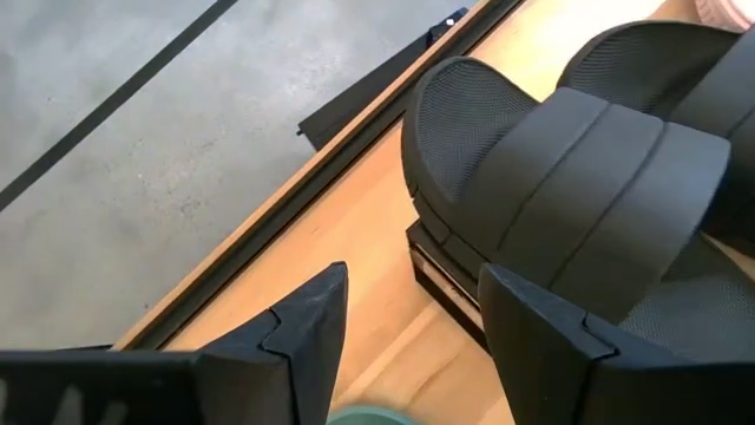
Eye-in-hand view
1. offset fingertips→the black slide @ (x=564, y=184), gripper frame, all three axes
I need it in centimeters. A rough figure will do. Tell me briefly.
6 cm to the right, 2 cm up and 4 cm forward.
